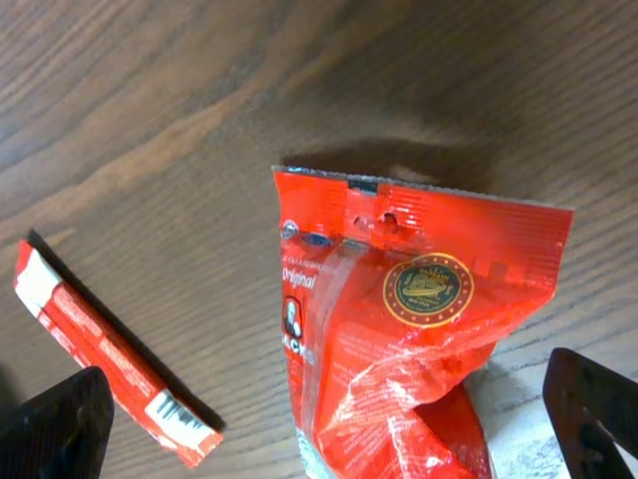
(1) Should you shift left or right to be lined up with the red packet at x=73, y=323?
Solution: left
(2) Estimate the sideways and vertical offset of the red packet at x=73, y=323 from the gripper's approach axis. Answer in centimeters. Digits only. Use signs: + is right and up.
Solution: [-13.3, -6.9]
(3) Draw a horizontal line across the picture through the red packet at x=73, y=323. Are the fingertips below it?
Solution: yes
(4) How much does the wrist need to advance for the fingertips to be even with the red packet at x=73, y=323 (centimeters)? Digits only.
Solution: 12.1
